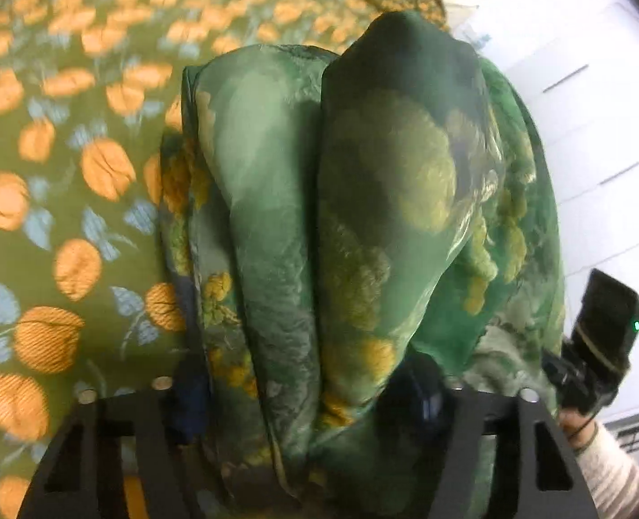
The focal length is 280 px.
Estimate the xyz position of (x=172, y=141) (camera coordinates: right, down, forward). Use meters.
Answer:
(-0.084, -0.068, 0.133)

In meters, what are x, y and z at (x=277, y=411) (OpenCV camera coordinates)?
(-0.012, 0.047, 0.076)

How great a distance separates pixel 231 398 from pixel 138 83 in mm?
196

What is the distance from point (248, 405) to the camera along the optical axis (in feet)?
0.255

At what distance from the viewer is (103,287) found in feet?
0.316

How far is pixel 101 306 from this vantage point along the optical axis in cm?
9.3

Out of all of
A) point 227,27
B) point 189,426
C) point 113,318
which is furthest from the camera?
point 227,27

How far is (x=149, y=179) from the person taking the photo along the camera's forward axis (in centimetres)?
12.3

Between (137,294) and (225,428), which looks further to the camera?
(137,294)

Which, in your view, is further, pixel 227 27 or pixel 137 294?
pixel 227 27

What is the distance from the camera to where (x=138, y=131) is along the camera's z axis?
0.125 metres

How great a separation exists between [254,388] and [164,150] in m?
0.132

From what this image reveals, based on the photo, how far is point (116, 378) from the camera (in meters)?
0.088

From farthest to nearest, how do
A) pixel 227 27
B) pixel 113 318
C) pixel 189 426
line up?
pixel 227 27 → pixel 113 318 → pixel 189 426

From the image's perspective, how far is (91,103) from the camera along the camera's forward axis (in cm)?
10.7

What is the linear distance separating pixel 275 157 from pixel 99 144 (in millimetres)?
125

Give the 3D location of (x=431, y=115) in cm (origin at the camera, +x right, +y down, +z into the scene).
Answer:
(2.4, -3.0, 4.9)

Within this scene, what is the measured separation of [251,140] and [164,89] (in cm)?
14.6

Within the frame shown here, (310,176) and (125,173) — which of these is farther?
(125,173)

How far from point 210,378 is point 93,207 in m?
0.101

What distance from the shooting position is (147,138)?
12.8cm

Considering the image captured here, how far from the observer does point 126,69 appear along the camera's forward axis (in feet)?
0.413

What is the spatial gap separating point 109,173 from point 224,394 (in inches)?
4.86
